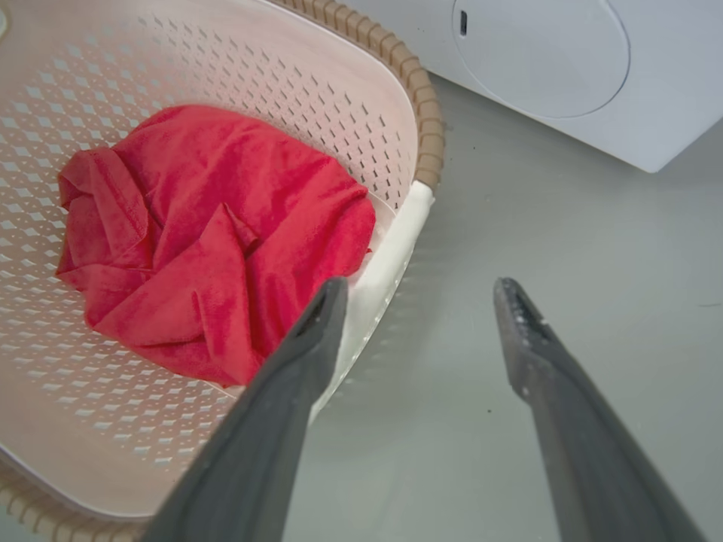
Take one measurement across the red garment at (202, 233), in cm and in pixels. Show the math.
Real span ≈ 20.6 cm
Opposite edges: (140, 354), (260, 121)
Span in pixels = sqrt((260 - 140)^2 + (354 - 121)^2) = 262 px
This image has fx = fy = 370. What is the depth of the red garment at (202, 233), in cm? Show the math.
Depth = focal length * real span / span in pixels = 370 * 20.6 / 262 = 29.1 cm
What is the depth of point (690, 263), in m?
0.325
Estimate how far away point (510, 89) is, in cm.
29.6
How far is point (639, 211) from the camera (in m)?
0.339
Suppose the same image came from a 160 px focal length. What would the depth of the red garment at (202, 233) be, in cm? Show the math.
Depth = focal length * real span / span in pixels = 160 * 20.6 / 262 = 12.6 cm
